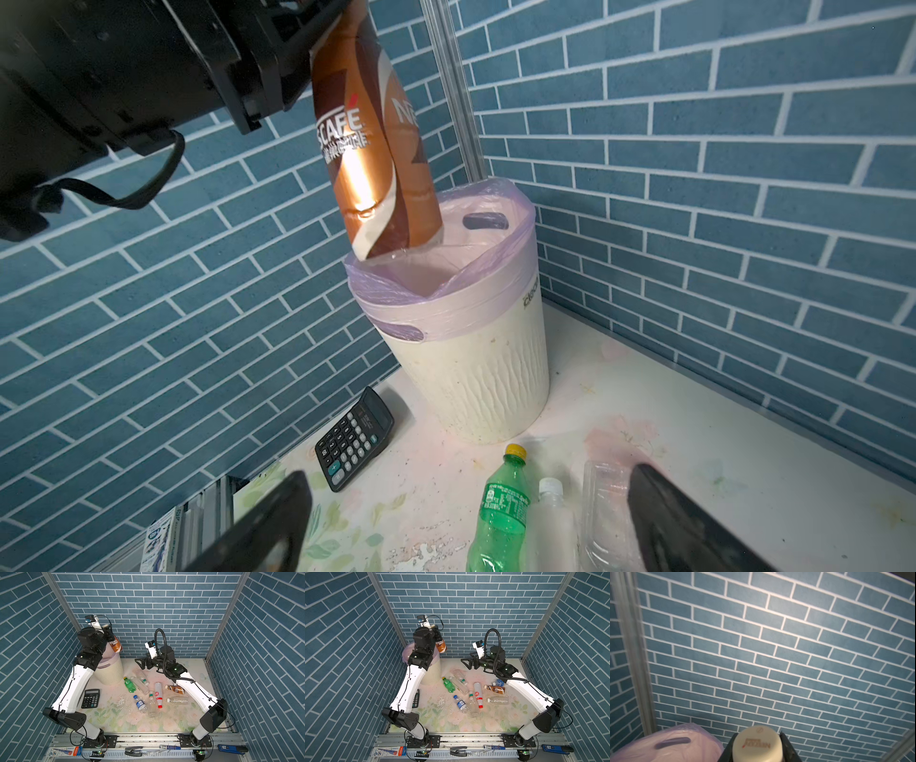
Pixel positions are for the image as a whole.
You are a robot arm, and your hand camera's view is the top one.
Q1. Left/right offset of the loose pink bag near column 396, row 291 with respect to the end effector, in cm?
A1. 7.4 centimetres left

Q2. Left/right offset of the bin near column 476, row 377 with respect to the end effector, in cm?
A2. 1.8 centimetres right

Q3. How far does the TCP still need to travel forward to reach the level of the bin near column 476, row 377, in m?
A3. Approximately 0.276 metres

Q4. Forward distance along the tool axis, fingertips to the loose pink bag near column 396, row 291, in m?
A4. Approximately 0.266 metres

